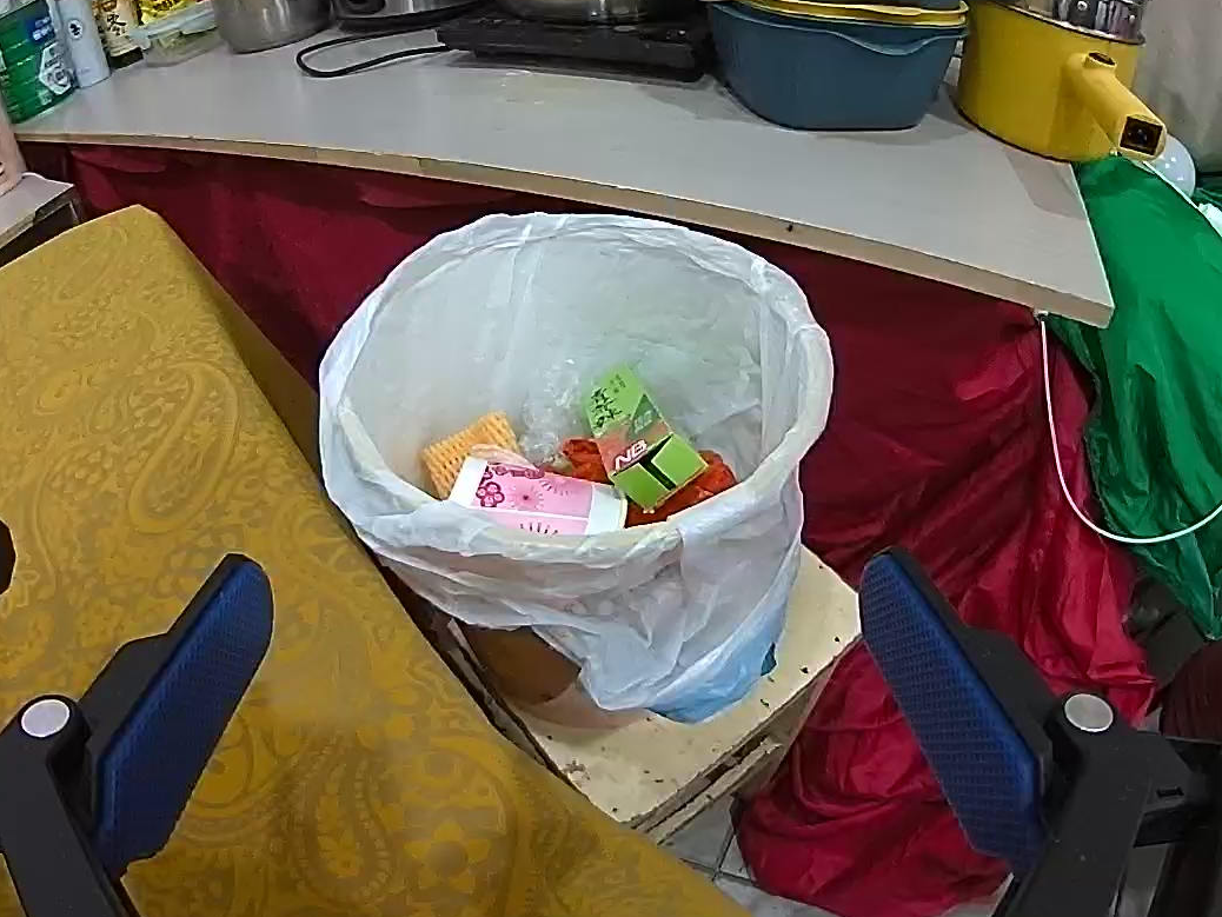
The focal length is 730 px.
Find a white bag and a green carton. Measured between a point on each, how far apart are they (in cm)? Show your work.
White bag: at (506, 314), depth: about 47.8 cm
Green carton: at (651, 463), depth: about 35.8 cm
Difference in the image plane: about 11.5 cm
Depth difference = 47.8 - 35.8 = 12.0 cm
Total distance = sqrt(difference in the image plane^2 + depth difference^2) = sqrt(11.5^2 + 12.0^2) = 16.6 cm
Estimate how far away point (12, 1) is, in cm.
87.4
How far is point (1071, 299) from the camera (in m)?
0.363
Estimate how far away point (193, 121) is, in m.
0.699
